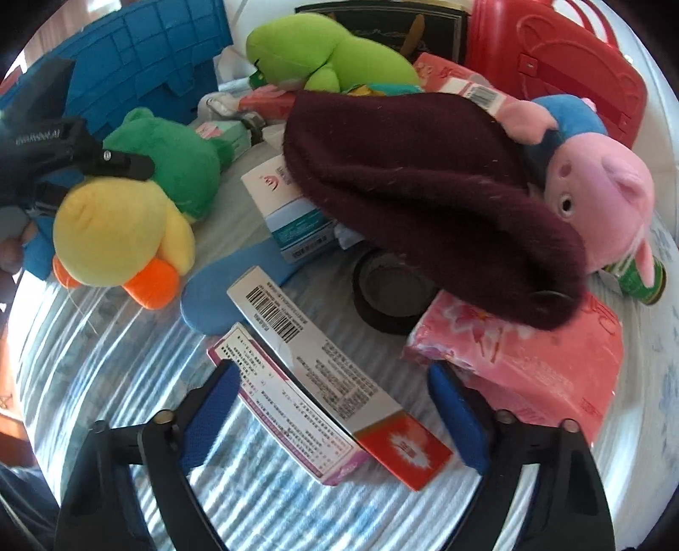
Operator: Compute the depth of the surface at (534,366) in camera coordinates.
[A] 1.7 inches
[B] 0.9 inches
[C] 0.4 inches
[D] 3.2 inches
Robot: D
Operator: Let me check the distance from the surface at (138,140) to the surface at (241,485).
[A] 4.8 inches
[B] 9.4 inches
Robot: B
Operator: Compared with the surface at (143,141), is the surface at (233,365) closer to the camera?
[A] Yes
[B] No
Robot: A
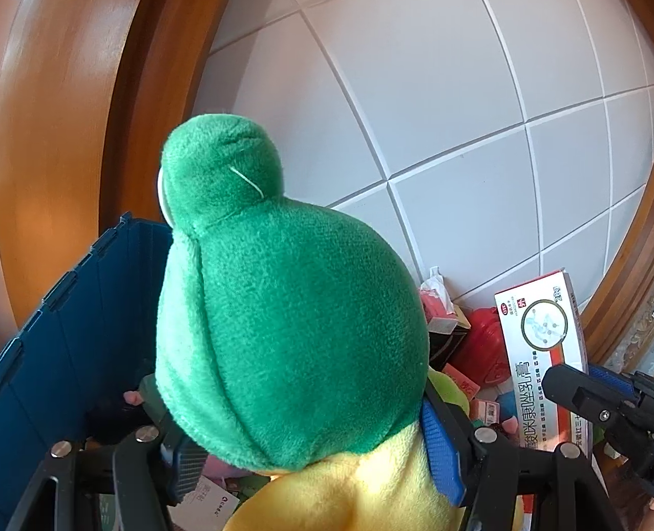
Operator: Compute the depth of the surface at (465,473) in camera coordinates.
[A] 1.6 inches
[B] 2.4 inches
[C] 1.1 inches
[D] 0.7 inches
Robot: B
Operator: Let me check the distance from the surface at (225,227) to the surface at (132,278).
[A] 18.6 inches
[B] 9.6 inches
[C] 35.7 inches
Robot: A
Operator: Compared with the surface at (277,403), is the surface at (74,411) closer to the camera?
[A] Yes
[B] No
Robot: B
